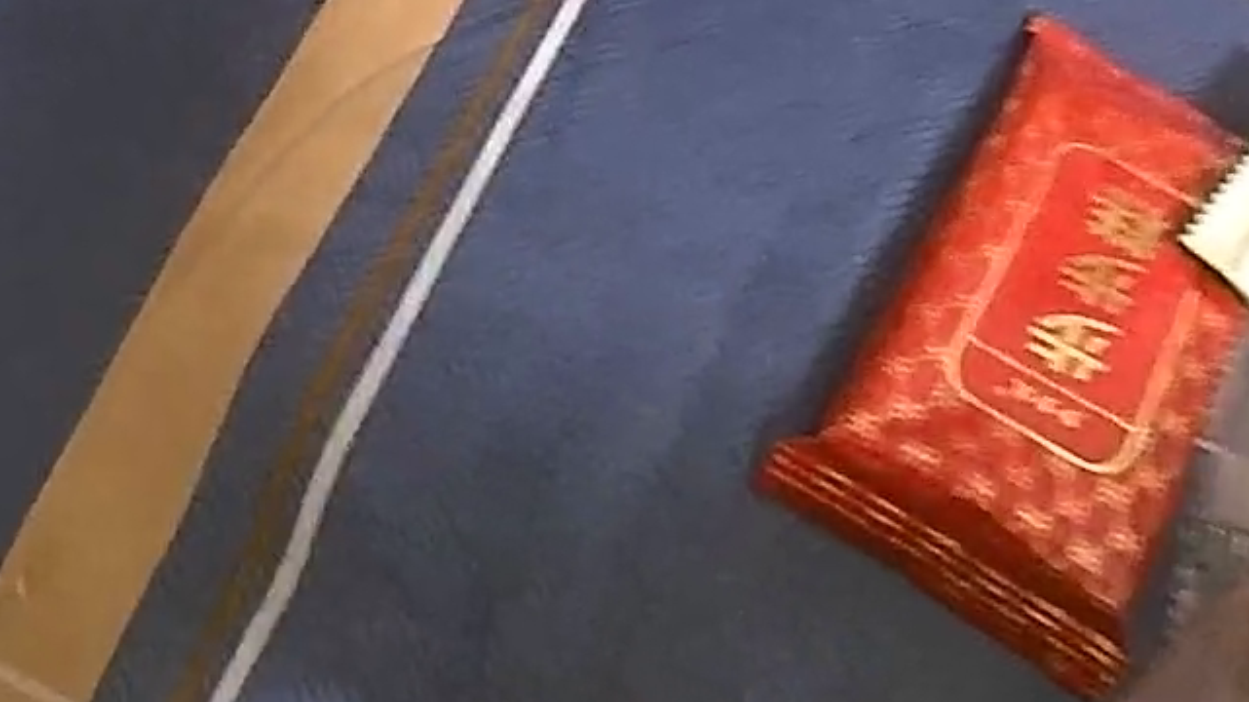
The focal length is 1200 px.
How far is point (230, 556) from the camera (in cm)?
17.1
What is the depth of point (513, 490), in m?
0.18
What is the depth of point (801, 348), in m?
0.19
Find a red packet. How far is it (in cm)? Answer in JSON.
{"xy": [1010, 433], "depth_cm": 17.3}
